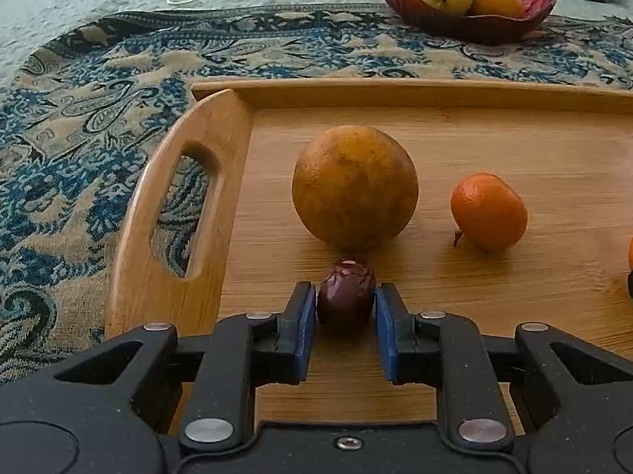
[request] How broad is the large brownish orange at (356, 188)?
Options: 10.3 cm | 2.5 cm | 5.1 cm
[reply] 5.1 cm
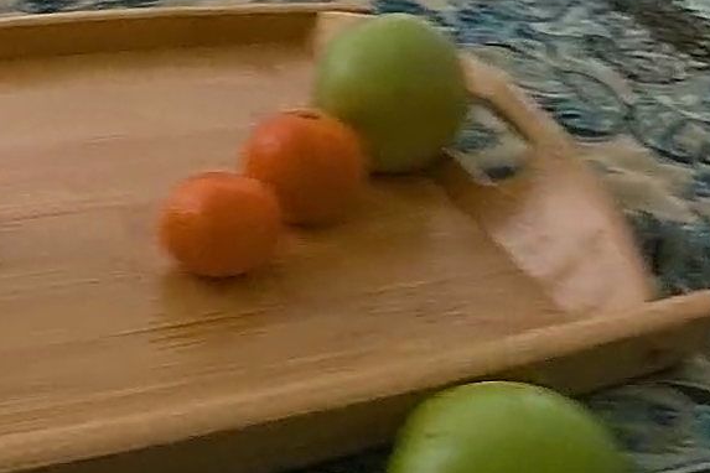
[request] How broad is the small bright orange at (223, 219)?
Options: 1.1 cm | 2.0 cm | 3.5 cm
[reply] 3.5 cm
